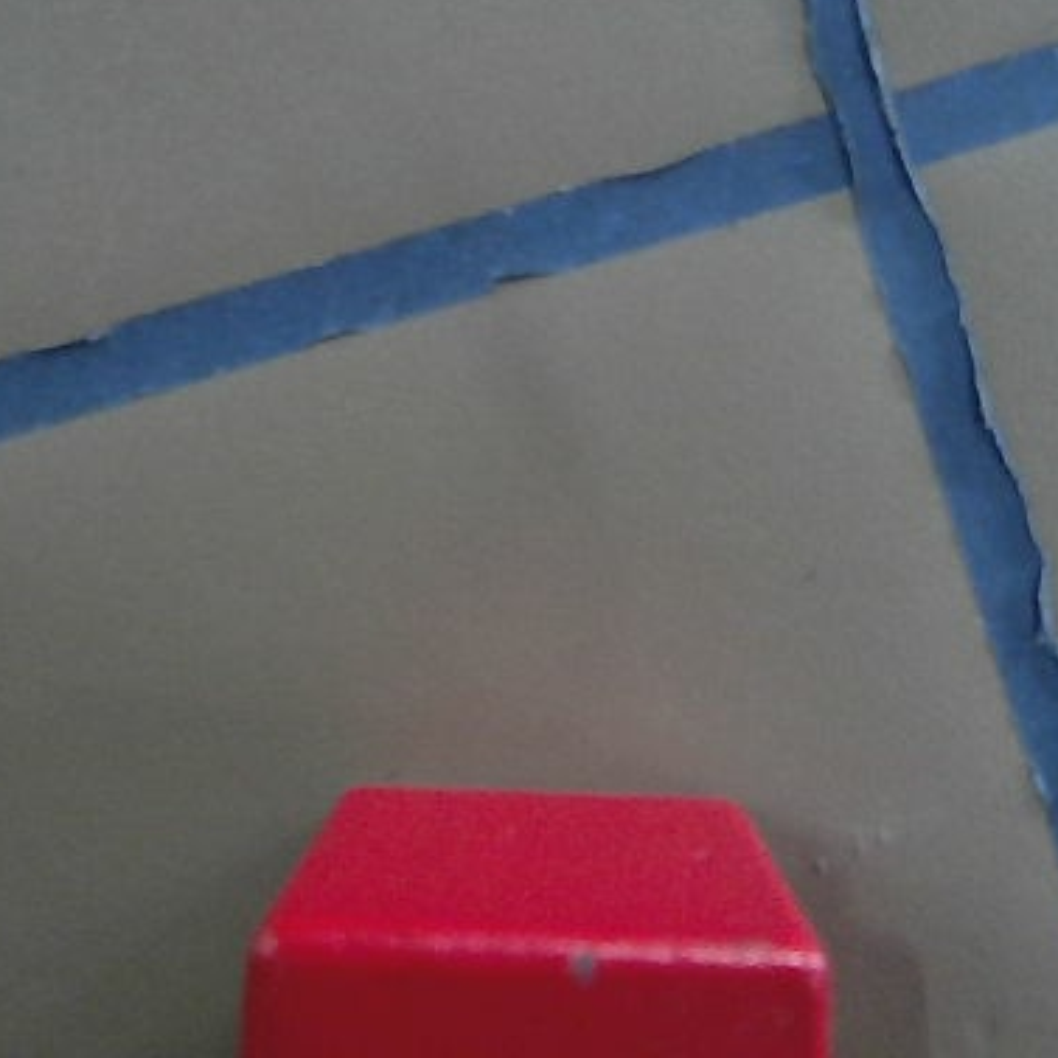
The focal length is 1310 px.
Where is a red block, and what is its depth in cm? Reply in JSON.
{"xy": [450, 924], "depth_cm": 11.1}
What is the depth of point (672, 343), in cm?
16.1
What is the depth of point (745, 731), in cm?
15.8
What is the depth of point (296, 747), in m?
0.157
